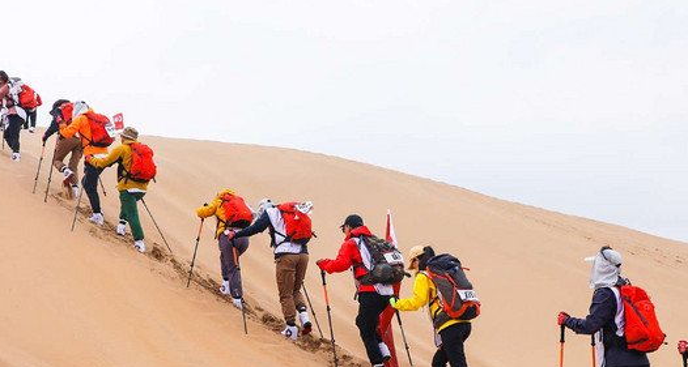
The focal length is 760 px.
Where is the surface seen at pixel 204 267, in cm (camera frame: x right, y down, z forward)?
(-203, 122, 1095)

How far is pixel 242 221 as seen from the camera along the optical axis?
926 cm

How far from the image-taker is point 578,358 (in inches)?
465

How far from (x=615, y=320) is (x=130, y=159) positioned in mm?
6008

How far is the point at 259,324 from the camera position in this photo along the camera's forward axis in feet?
28.5

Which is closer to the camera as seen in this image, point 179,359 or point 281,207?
point 179,359

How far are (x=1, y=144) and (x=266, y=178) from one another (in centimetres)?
764

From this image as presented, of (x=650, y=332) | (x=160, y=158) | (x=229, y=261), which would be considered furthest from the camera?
(x=160, y=158)

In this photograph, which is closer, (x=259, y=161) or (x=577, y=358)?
(x=577, y=358)

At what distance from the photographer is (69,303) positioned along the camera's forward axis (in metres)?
6.91

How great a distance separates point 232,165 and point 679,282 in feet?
37.3

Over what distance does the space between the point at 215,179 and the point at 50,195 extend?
25.3 ft

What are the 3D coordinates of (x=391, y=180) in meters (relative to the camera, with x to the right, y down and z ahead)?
(1.34, -0.07, 21.39)

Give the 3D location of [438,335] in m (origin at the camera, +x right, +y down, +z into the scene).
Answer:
(0.94, 1.51, 7.52)

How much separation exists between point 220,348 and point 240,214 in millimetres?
2360

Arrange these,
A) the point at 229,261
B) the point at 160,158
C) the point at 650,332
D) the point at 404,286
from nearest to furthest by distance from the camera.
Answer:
the point at 650,332 < the point at 229,261 < the point at 404,286 < the point at 160,158

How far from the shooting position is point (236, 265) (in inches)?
352

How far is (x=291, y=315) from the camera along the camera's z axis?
8.60 meters

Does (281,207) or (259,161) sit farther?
(259,161)

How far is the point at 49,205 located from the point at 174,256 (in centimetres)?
178

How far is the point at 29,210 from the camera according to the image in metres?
9.23

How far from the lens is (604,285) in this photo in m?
6.35

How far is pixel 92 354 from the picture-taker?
6.04m
